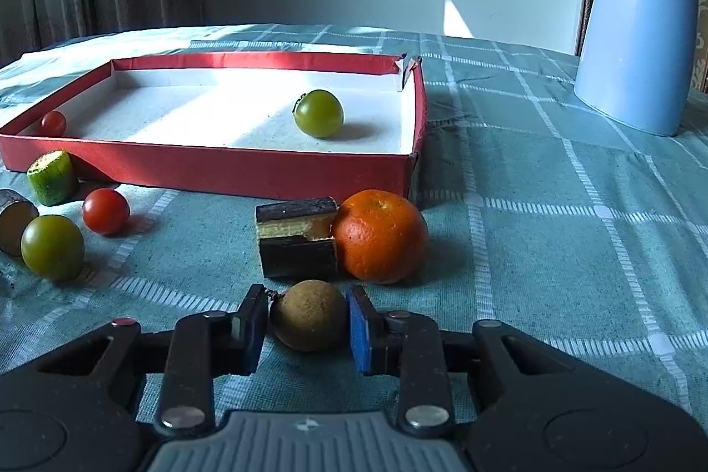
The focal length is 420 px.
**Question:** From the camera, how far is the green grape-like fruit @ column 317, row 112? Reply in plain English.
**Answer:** Close to 11.5 inches.

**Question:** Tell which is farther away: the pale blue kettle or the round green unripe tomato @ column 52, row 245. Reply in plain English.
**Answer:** The pale blue kettle, by depth.

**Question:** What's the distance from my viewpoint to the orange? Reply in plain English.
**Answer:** 6.8 inches or so.

